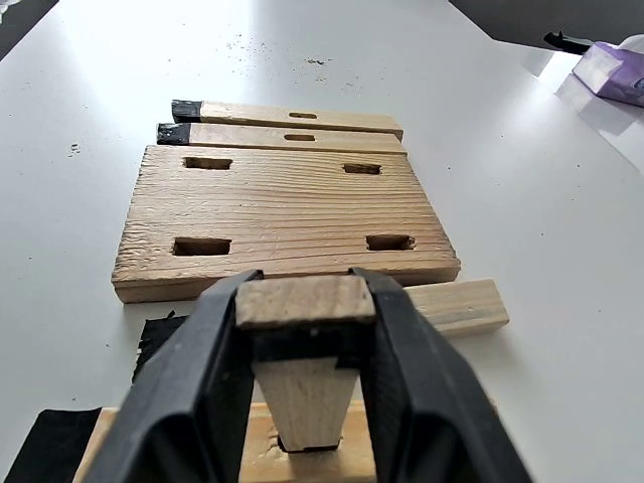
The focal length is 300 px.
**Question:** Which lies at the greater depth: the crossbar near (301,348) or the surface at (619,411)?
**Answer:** the surface at (619,411)

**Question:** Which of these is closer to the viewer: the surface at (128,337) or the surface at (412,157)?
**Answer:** the surface at (128,337)

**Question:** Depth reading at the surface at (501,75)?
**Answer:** 510 millimetres

